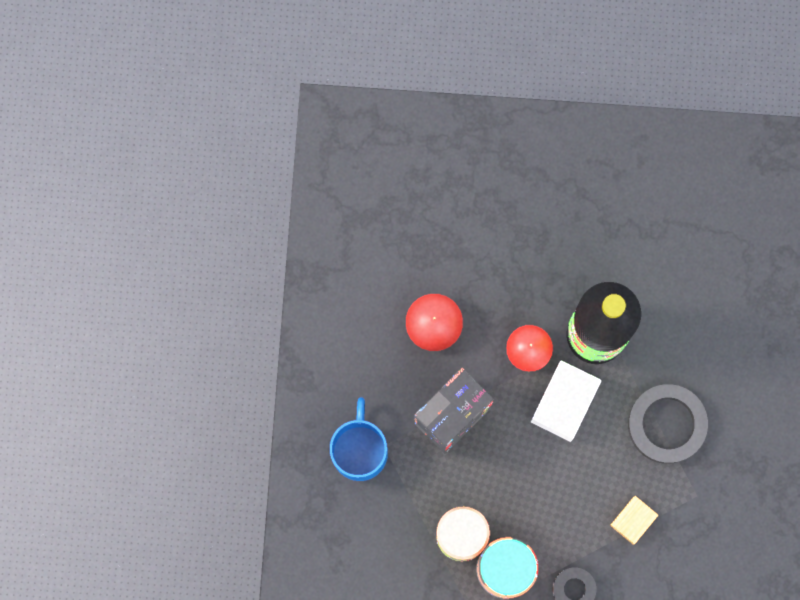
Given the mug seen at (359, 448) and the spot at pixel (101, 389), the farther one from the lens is the spot at pixel (101, 389).
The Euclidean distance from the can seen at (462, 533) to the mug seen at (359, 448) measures 0.22m.
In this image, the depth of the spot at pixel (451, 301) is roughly 3.27m.
